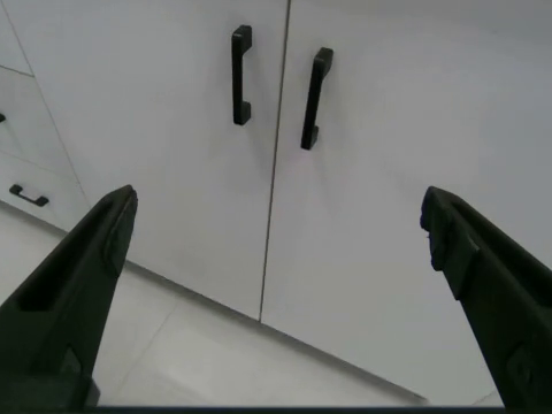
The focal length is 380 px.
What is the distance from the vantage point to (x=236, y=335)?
837 mm

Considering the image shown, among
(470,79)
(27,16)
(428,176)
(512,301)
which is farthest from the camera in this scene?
(27,16)

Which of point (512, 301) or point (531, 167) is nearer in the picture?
point (512, 301)

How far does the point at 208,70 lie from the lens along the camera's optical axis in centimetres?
39.3

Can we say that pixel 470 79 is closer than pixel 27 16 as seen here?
Yes

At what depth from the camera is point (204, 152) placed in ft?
1.580

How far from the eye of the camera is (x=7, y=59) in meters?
0.532

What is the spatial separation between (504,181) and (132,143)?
0.459 meters

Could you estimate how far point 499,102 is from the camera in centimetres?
29.6

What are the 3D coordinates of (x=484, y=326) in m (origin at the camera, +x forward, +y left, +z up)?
(0.094, -0.050, -0.029)

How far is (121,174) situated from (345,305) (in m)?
0.414

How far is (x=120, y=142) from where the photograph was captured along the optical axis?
54.7 centimetres

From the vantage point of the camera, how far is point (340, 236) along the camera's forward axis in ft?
1.558

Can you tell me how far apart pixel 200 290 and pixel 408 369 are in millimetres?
414

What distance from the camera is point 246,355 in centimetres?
80.9

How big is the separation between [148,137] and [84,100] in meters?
0.112

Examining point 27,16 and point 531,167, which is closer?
point 531,167

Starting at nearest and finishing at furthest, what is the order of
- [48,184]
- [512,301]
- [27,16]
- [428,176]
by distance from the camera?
[512,301] < [428,176] < [27,16] < [48,184]

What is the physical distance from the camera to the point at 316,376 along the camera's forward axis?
0.789 metres

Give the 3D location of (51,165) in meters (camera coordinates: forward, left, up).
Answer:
(0.688, 0.432, 0.080)

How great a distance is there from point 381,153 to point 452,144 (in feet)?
0.207

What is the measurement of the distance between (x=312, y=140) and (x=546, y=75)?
187 mm

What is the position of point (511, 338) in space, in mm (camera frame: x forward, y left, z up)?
(83, -50, -28)
